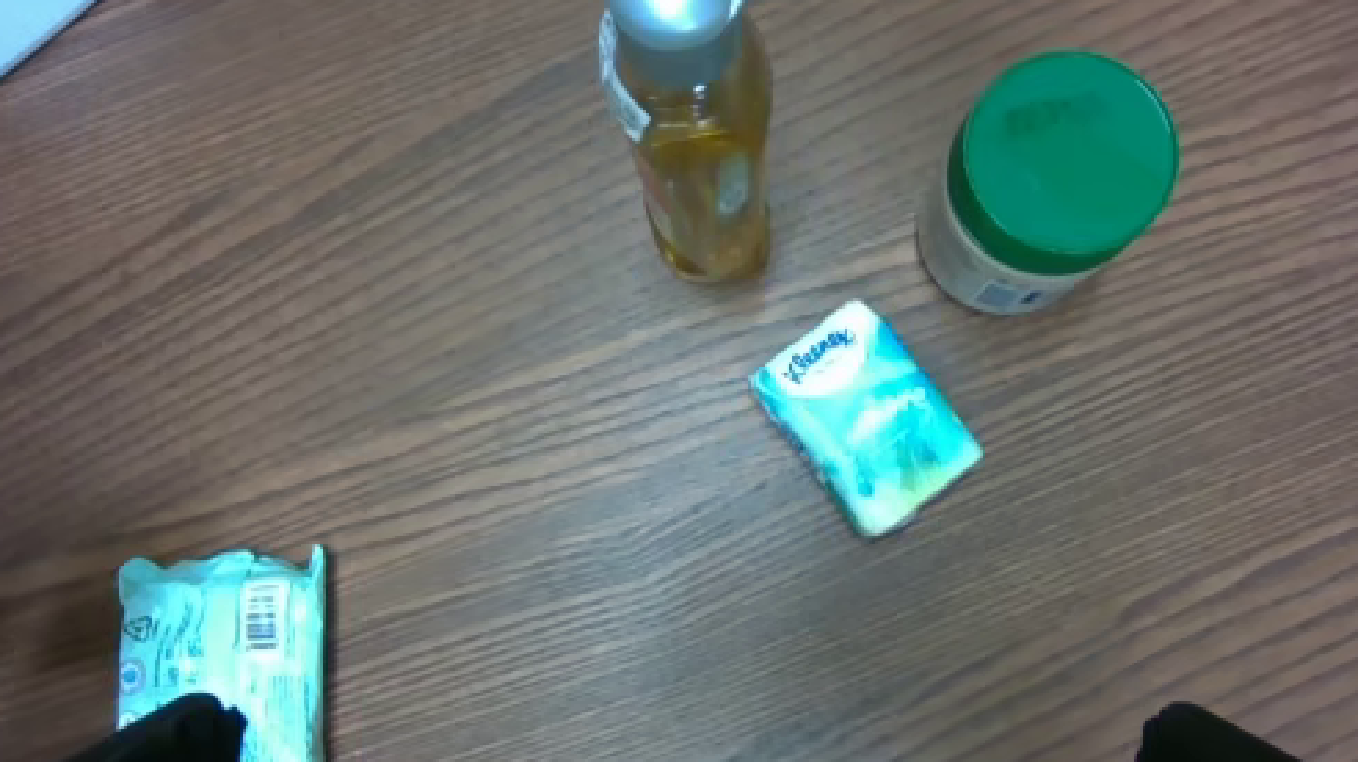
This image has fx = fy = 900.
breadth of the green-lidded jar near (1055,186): 6.0 cm
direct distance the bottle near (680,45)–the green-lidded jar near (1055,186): 13.0 cm
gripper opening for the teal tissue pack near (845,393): 7.3 cm
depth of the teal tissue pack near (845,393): 32.2 cm
